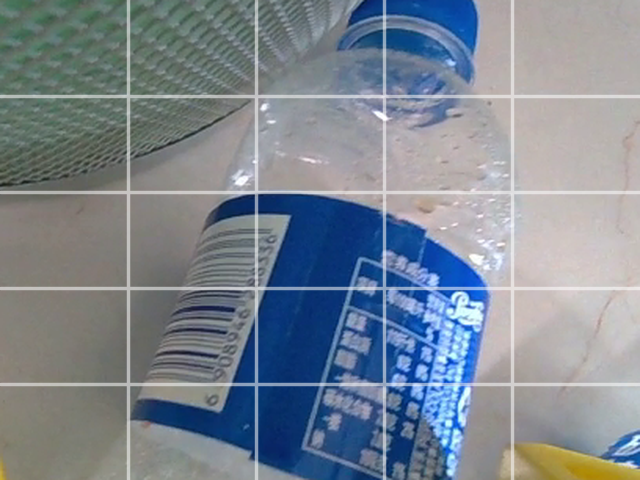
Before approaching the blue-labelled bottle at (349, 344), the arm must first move 14 mm to the right and 21 mm up.
